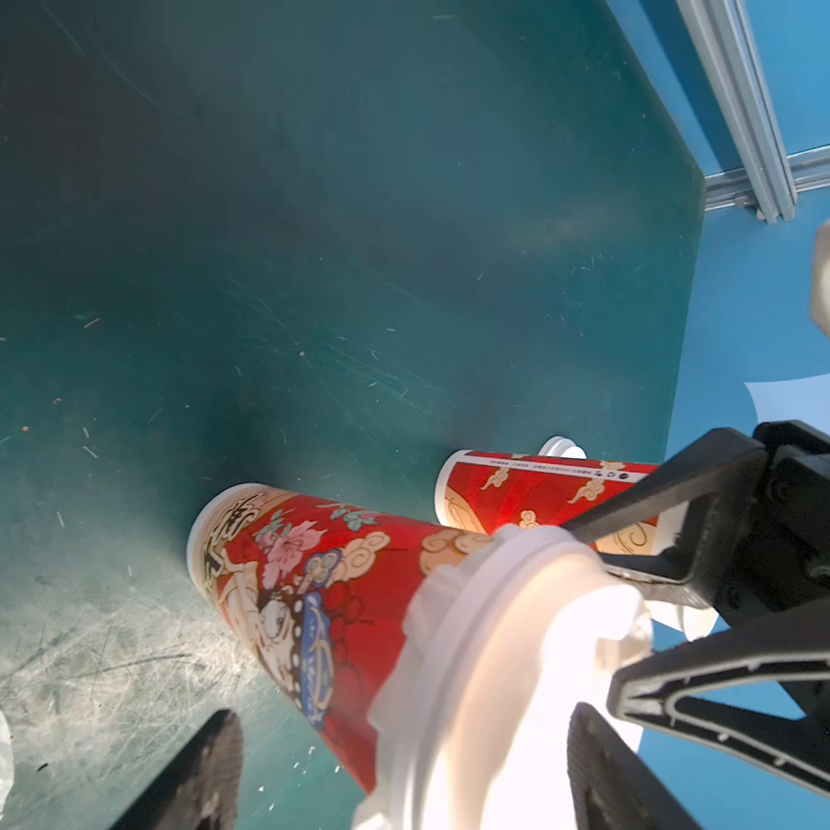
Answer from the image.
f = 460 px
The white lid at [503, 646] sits 9.9 cm from the camera.
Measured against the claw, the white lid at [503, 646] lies right.
